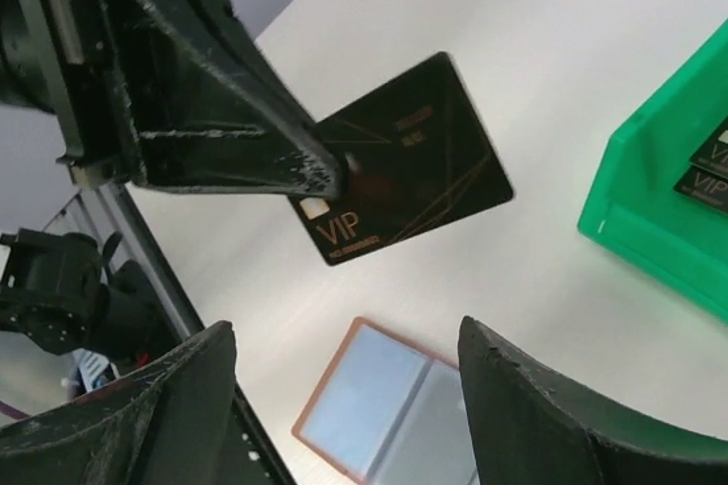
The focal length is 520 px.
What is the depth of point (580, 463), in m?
0.07
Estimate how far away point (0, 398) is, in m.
0.60
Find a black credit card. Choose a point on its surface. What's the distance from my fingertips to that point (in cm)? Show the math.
Where the fingertips would meet: pixel (348, 331), depth ≈ 14.9 cm
Black credit card: pixel (427, 150), depth ≈ 17.7 cm
Forward = object depth - fingertip depth = 17.7 - 14.9 = 2.8 cm
Right of the fingertips ≈ 2.7 cm
Down from the fingertips ≈ -5.8 cm
Distance = sqrt(forward^2 + right^2 + down^2) = sqrt(2.8^2 + 2.7^2 + (-5.8)^2) = 7.0 cm
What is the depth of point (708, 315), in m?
0.30
